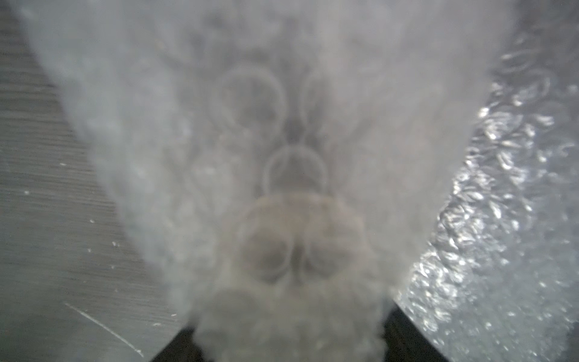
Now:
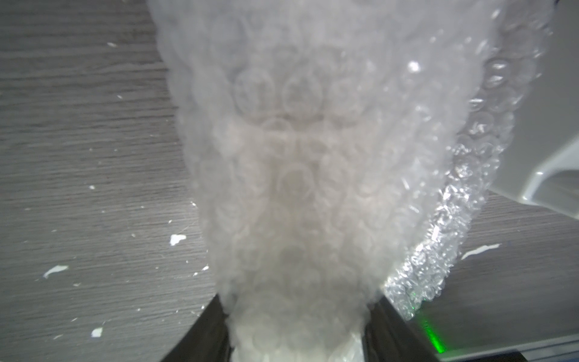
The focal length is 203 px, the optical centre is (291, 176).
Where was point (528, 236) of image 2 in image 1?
out of view
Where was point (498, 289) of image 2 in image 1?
out of view
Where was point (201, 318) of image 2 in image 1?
on the gripper
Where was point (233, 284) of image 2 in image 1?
moved
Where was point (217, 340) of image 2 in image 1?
on the gripper
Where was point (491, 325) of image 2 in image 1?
out of view
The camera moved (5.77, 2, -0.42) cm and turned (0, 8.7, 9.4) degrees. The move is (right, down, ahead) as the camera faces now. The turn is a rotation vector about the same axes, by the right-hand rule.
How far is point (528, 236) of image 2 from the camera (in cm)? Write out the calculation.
In image 1: out of view, so can't triangulate
Estimated depth ~ 15.0 cm
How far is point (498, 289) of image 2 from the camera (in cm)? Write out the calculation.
In image 1: out of view, so can't triangulate
Estimated depth ~ 17.4 cm
